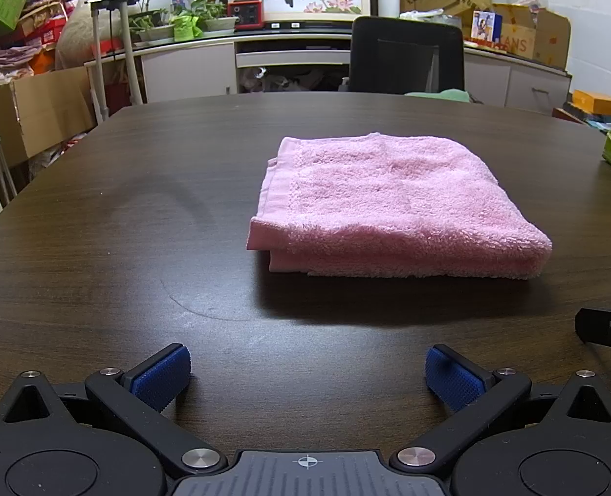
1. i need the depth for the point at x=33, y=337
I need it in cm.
16
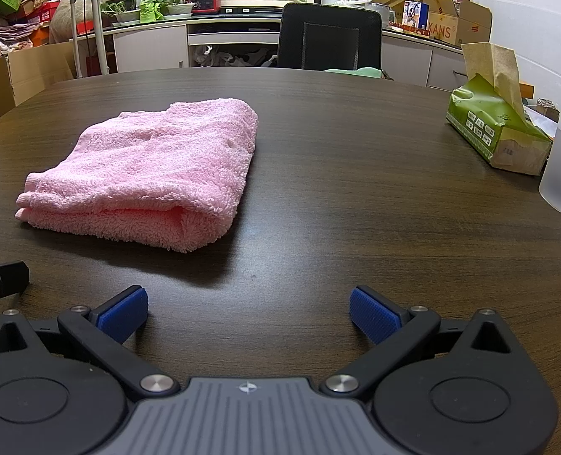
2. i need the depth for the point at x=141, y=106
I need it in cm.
37
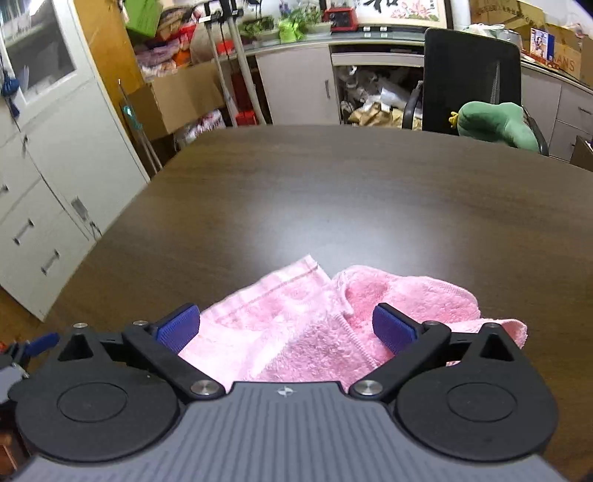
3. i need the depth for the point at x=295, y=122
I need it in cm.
150
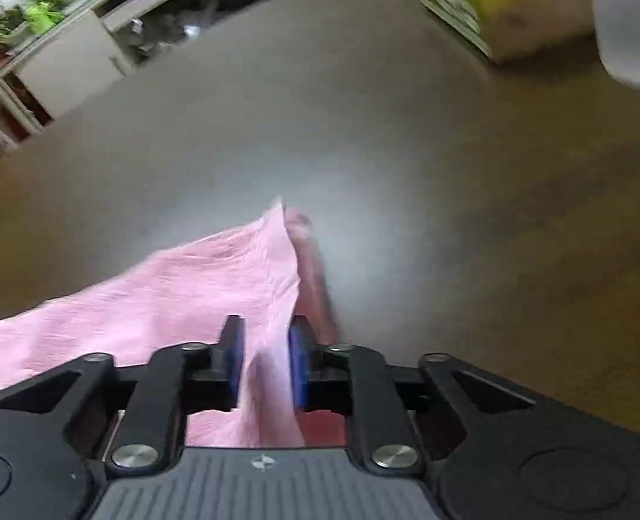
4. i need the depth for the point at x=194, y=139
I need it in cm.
34
